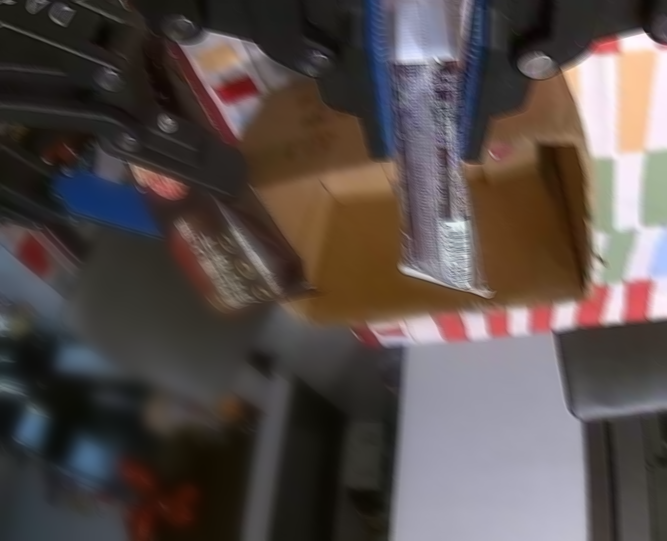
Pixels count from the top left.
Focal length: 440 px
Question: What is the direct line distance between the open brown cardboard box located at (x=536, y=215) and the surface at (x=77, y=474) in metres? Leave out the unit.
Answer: 3.59

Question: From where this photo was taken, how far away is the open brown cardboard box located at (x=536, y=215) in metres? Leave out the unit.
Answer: 0.33

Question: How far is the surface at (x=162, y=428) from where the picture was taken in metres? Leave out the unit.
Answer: 2.47

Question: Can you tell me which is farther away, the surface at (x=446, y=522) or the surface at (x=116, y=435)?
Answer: surface at (x=116, y=435)

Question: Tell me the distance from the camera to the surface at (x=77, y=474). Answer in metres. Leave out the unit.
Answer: 2.70

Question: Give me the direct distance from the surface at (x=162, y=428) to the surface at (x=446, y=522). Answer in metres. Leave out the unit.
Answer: 1.94

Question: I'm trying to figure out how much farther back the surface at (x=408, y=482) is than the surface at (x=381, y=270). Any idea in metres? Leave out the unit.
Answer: 0.90

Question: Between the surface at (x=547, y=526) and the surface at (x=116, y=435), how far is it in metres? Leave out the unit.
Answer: 2.84

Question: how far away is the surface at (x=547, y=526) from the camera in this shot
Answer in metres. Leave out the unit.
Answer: 1.00

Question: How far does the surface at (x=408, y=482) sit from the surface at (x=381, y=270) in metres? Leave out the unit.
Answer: 1.14

